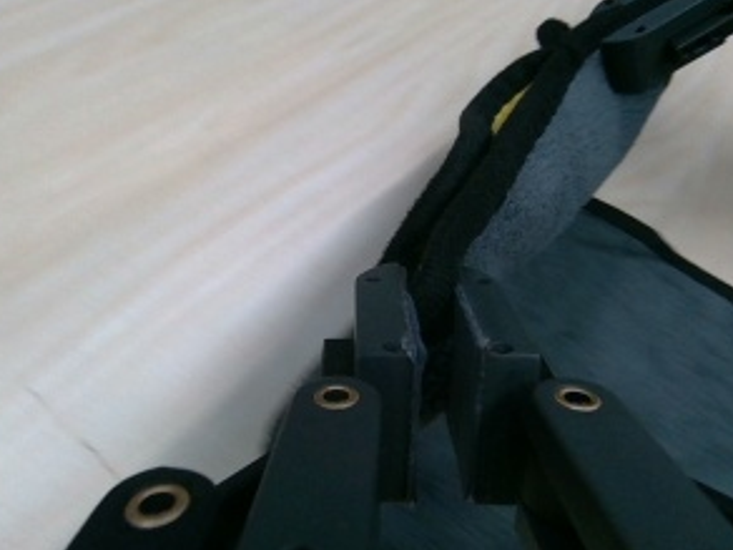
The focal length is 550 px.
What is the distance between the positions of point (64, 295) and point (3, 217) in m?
0.047

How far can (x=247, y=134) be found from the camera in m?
0.262

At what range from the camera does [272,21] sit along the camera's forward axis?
1.036ft

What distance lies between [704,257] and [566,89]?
14.6cm

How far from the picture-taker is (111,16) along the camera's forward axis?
0.977 ft

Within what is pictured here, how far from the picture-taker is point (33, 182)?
0.229 m

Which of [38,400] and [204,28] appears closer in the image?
[38,400]

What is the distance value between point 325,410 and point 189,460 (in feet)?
0.420

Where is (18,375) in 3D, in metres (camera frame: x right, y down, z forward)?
(-0.117, 0.034, 0.183)

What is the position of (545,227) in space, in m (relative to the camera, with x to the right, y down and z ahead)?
(0.060, -0.016, 0.181)

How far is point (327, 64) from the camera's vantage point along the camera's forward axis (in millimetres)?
302

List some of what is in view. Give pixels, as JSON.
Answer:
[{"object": "fabric", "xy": [543, 187]}]

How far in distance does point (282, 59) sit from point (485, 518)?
9.72 inches

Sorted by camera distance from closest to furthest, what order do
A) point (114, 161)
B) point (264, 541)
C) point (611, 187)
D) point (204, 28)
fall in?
1. point (264, 541)
2. point (114, 161)
3. point (611, 187)
4. point (204, 28)

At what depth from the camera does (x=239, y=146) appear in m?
0.257

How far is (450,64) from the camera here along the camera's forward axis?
1.048 ft

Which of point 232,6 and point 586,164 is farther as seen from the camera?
point 232,6

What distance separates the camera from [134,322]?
20.0cm
